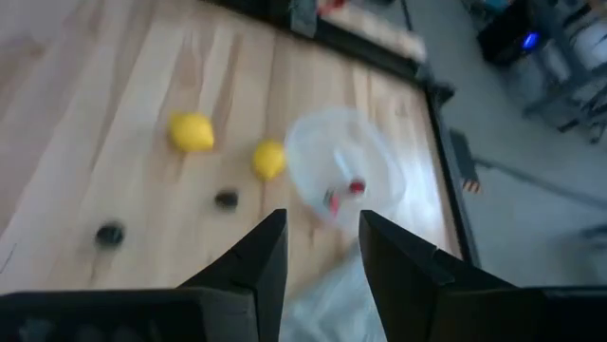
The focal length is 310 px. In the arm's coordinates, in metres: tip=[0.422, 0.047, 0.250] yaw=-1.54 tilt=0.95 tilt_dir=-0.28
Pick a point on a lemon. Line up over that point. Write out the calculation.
Lemon: at (191, 127)
Spot straight below the gripper: (210, 305)
Offset right in the picture ≈ -0.056 m
Offset up in the picture ≈ 0.180 m
Picture right, in the arm's axes = (cos(yaw), sin(yaw)) = (cos(-1.54), sin(-1.54)) = (0.031, -1.000)
Picture up, in the arm's axes = (-sin(yaw), cos(yaw)) = (1.000, 0.031)
Move = offset right × picture right + offset up × picture up = -0.056 × (0.031, -1.000) + 0.180 × (1.000, 0.031) = (0.178, 0.062) m
Goal = tip + move = (0.422, 0.047) + (0.178, 0.062) = (0.600, 0.109) m
Distance to move = √(0.178² + 0.062²) = 0.188 m
Lined up before moving (within 0.02 m)? 0.188 ≥ 0.02, so no
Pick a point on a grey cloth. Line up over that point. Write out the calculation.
Grey cloth: at (329, 314)
Spot straight below the gripper: (210, 305)
Offset right in the picture ≈ 0.125 m
Offset up in the picture ≈ -0.006 m
Picture right, in the arm's axes = (cos(yaw), sin(yaw)) = (cos(-1.54), sin(-1.54)) = (0.031, -1.000)
Picture up, in the arm's axes = (-sin(yaw), cos(yaw)) = (1.000, 0.031)
Move = offset right × picture right + offset up × picture up = 0.125 × (0.031, -1.000) + (-0.006) × (1.000, 0.031) = (-0.002, -0.125) m
Goal = tip + move = (0.422, 0.047) + (-0.002, -0.125) = (0.420, -0.078) m
Distance to move = √((-0.002)² + (-0.125)²) = 0.125 m
Lined up before moving (within 0.02 m)? 0.125 ≥ 0.02, so no
